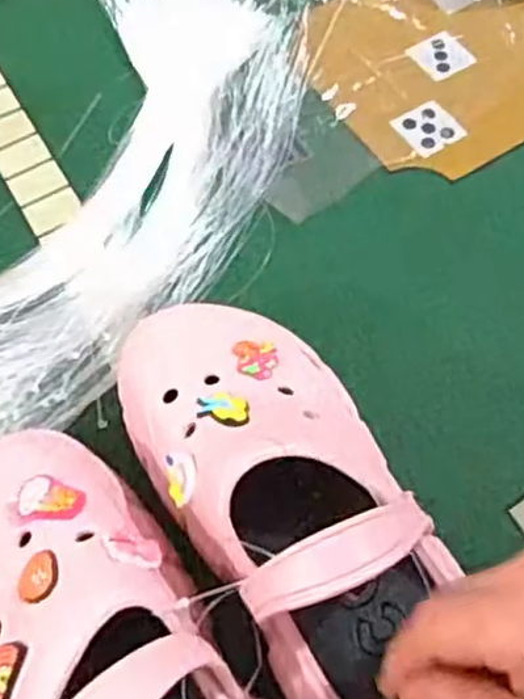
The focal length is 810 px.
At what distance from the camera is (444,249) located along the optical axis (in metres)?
0.559

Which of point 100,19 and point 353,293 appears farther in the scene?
point 100,19

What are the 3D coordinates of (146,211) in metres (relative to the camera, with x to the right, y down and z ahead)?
(-0.083, -0.099, 0.578)

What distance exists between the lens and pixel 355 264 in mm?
553

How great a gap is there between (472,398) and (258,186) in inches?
8.27

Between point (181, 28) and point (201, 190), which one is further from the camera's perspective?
point (181, 28)

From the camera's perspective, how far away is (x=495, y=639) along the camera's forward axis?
31.3cm

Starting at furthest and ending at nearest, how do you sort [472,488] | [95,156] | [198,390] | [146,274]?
[95,156], [146,274], [472,488], [198,390]

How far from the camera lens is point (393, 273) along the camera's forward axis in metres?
0.551

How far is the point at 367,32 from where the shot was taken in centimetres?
63.3

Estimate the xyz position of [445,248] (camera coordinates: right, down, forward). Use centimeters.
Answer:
(12.9, -7.1, 55.9)

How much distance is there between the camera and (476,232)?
563mm

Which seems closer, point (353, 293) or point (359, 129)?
point (353, 293)

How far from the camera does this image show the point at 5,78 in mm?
649

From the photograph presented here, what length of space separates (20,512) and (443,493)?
8.99 inches

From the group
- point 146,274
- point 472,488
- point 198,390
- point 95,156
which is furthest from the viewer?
point 95,156

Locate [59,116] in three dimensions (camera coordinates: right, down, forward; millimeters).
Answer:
(-158, -184, 626)

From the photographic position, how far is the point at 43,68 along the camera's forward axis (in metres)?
0.649

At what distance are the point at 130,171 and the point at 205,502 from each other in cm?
30.2

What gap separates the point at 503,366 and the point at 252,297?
0.166 meters

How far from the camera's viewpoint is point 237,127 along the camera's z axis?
598mm

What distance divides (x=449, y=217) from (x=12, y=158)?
0.332 m

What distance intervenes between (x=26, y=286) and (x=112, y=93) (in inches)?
7.11
